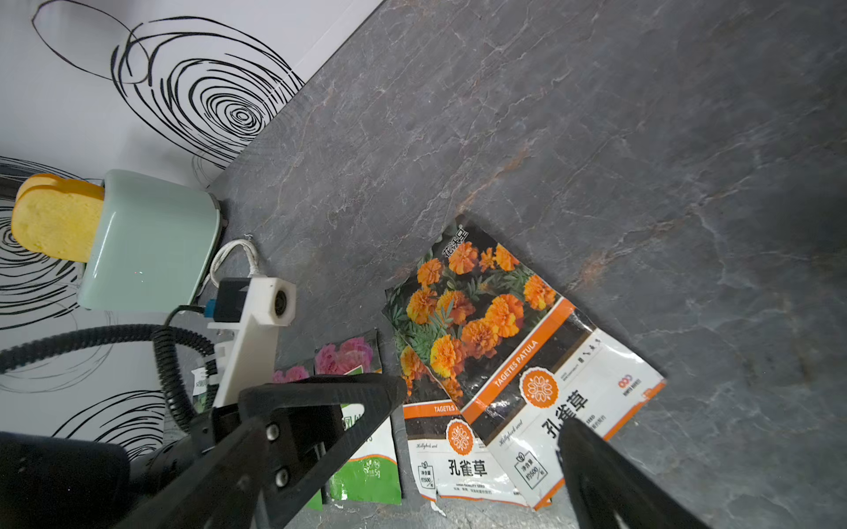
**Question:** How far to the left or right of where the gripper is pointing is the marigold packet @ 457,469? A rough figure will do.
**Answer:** About 3 cm right.

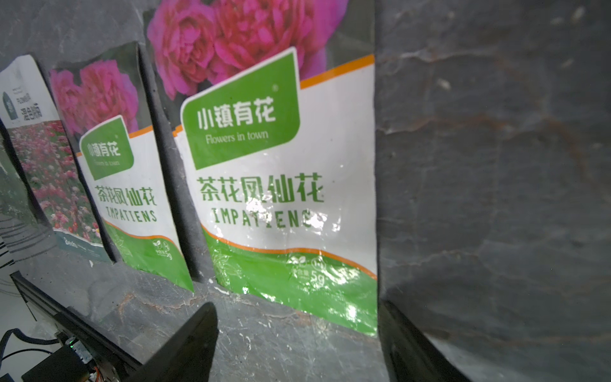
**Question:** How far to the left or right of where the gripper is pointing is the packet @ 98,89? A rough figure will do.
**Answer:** About 12 cm left.

